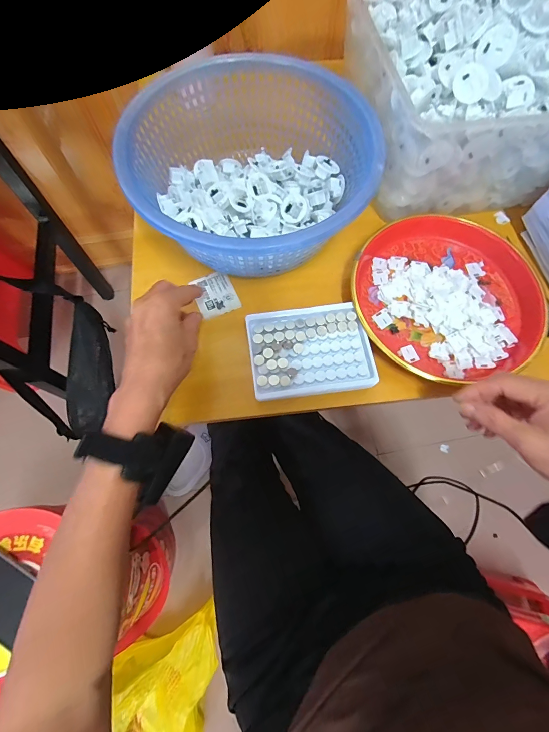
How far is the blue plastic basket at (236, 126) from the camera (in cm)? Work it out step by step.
Opposite edges: (113, 160), (385, 160)
True size: about 32.1 cm
Apparent size = 385 - 113 = 272 px
Focal length: about 320 px
Distance = focal length * true size / apparent size = 320 * 32.1 / 272 = 37.8 cm
